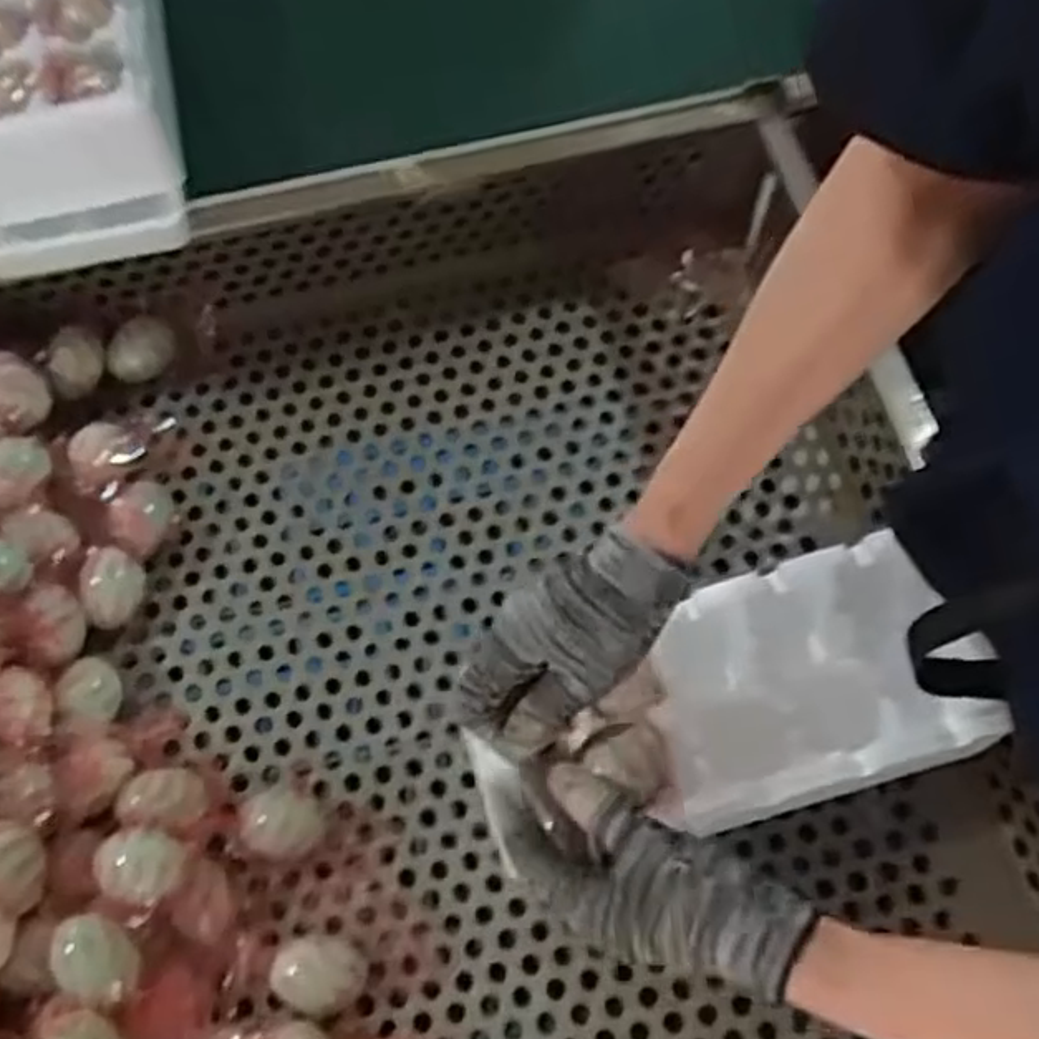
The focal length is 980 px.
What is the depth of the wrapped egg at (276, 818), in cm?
64.9
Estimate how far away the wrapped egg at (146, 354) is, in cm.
78.6
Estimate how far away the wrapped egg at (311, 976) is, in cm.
62.1
